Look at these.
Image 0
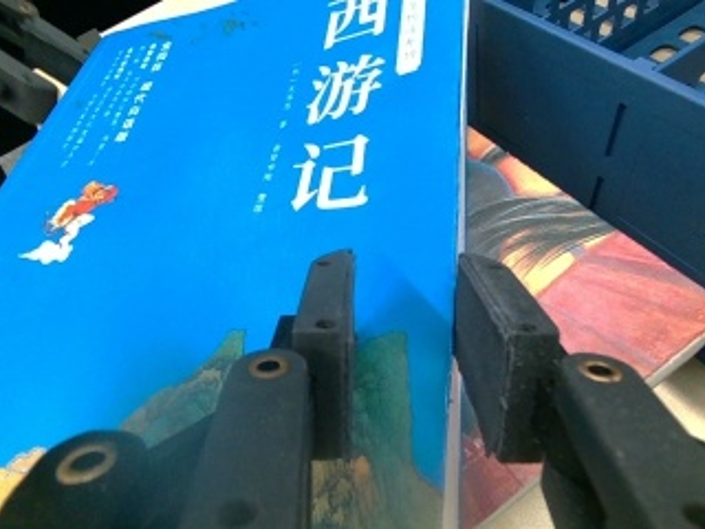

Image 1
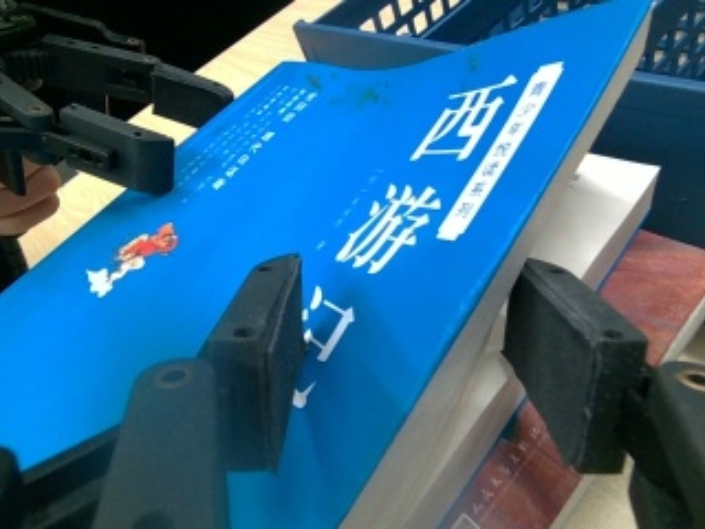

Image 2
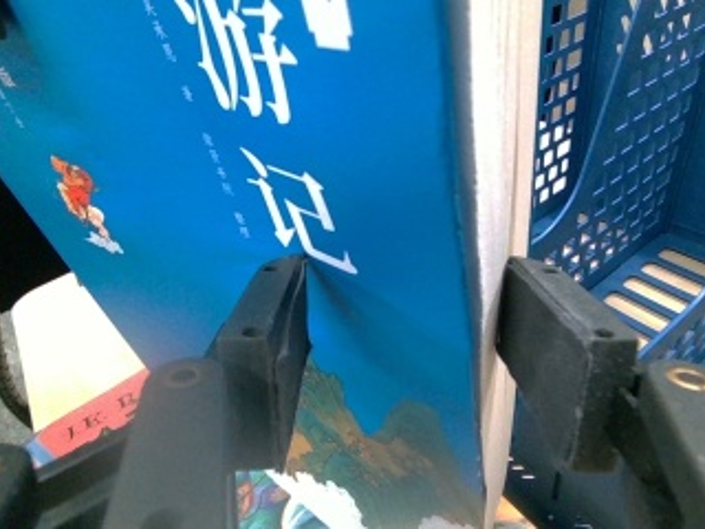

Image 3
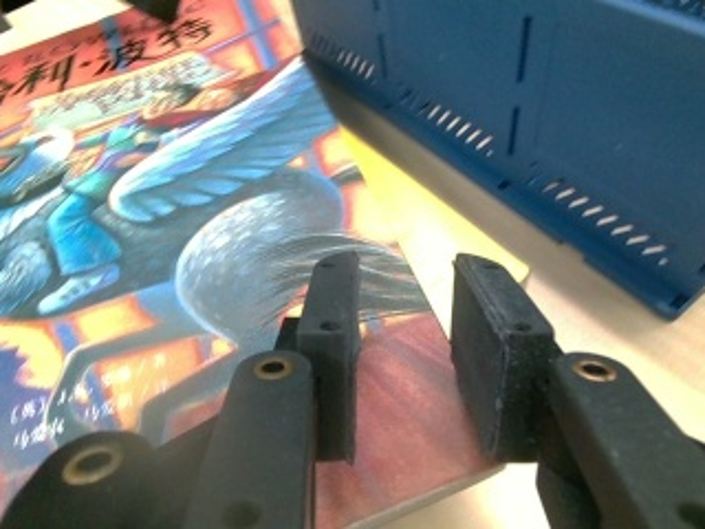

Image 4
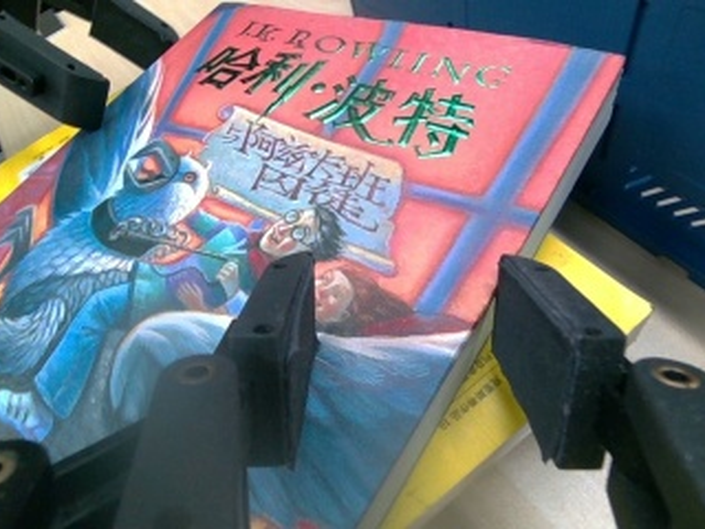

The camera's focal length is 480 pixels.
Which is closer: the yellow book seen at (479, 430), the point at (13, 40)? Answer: yellow book seen at (479, 430)
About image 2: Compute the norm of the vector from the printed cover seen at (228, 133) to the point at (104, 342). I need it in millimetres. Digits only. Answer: 359
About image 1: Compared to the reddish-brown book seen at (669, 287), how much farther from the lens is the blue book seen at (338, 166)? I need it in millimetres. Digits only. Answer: 24
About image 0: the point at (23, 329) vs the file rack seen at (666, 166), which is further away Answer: file rack seen at (666, 166)
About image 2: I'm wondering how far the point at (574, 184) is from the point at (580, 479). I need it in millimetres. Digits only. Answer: 277
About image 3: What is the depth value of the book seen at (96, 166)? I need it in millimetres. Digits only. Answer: 166
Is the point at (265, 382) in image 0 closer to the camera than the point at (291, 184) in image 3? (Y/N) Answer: Y
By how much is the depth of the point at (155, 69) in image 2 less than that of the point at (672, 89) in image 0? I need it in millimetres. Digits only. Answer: 43
